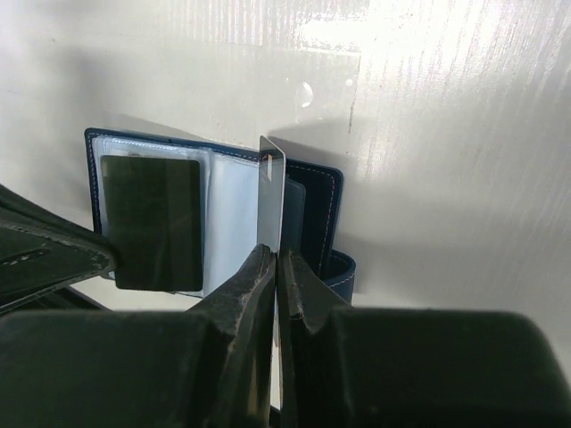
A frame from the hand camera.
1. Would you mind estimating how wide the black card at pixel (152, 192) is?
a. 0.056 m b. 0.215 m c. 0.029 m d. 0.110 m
a
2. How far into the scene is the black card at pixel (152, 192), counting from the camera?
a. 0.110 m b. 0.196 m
b
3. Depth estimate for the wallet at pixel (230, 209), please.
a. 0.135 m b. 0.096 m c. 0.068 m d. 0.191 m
d
